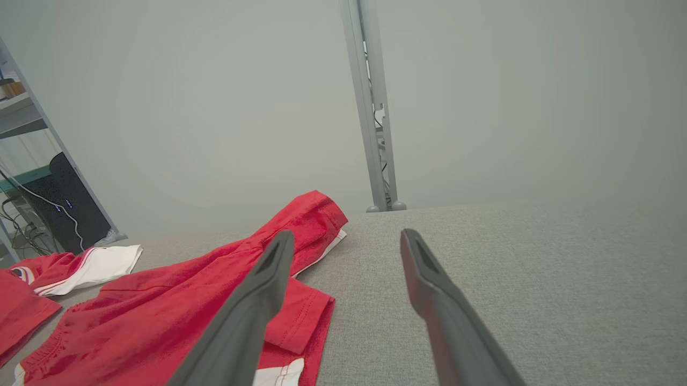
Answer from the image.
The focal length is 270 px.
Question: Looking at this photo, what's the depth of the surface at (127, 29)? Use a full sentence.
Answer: Relative to the camera, the surface at (127, 29) sits at a depth of 0.640 m.

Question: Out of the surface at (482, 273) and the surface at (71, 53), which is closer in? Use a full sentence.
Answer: Of the surface at (482, 273) and the surface at (71, 53), the lower depth value goes to the surface at (482, 273).

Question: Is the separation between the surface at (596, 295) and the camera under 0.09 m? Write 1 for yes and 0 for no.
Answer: 0

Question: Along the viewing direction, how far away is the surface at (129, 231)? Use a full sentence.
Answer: Measured from the camera, the surface at (129, 231) is 0.944 m away.

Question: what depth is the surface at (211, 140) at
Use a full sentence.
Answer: The camera is separated from the surface at (211, 140) by 0.733 m.

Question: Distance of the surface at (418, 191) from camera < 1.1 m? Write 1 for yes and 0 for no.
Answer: 1

